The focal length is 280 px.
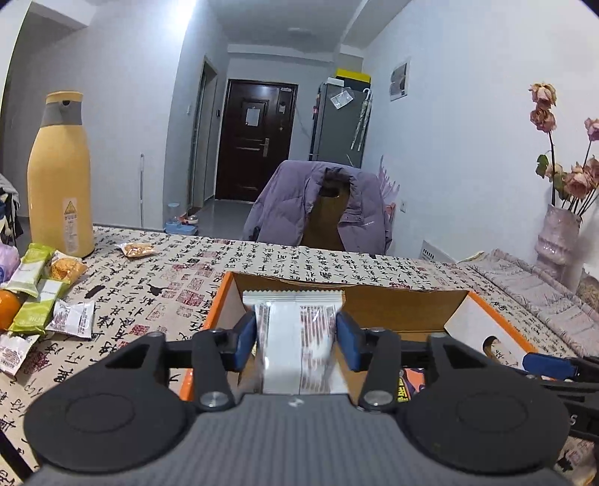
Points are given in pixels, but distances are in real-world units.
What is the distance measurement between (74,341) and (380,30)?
3489mm

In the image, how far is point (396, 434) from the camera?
4.5 centimetres

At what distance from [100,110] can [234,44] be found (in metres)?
2.587

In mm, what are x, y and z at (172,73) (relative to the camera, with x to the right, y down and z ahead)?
(-1170, -1653, 2057)

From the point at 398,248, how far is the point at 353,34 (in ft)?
8.822

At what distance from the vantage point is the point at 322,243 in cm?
121.9

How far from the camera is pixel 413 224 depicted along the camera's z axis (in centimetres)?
173.3

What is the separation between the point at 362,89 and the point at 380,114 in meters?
0.569

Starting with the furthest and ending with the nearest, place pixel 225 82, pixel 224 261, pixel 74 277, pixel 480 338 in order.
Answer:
pixel 225 82
pixel 224 261
pixel 74 277
pixel 480 338

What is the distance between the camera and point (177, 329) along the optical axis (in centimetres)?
30.3

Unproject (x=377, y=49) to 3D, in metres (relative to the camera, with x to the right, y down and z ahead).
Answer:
(0.898, -2.234, 2.448)

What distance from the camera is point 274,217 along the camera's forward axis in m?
1.143

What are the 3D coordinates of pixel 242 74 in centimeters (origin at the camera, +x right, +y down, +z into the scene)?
(-91.3, -289.5, 393.4)

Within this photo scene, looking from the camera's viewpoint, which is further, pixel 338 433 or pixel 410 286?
pixel 410 286

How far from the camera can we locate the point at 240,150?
440.7 cm

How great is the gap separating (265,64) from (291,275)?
4633mm

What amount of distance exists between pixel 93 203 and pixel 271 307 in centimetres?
311.6

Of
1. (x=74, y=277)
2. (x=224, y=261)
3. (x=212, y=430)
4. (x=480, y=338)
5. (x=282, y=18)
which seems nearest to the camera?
(x=212, y=430)

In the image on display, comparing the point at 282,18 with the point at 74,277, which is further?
the point at 282,18

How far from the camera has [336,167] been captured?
1.116 metres

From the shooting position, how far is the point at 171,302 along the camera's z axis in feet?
1.157

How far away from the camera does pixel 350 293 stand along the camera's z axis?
330mm

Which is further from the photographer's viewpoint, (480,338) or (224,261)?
(224,261)
